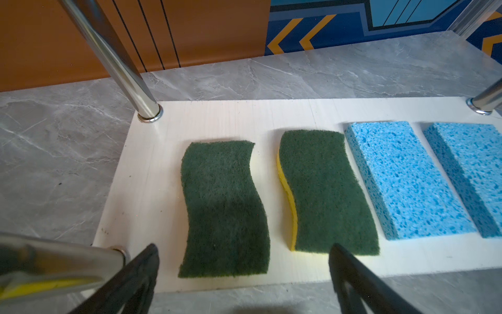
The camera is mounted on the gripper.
Operator: In standard image coordinates, is the x value of the dark-green-topped yellow sponge at <330, 208> less than half the image width?
Robot: No.
Operator: If this photo were printed on clear film and viewed from the back, would the dark-green-topped yellow sponge at <330, 208> be on the right or left of the dark-green sponge at <229, 240>?
Robot: Left.
Operator: After mirroring the image top-to-bottom, is the blue sponge at <419, 209> on the right or left side?
Robot: Right.
